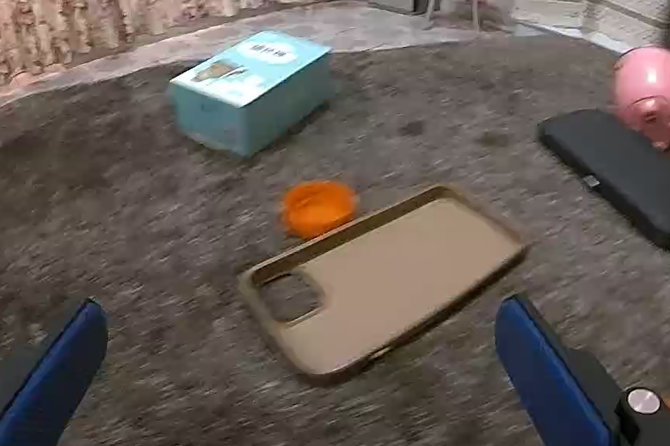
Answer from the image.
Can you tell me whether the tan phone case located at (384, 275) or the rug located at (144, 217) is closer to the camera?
tan phone case
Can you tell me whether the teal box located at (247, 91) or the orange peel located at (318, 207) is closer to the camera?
orange peel
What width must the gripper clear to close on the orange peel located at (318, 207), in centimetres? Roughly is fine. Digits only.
5
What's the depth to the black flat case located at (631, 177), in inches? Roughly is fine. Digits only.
11
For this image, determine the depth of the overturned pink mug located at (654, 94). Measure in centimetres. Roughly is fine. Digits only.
30
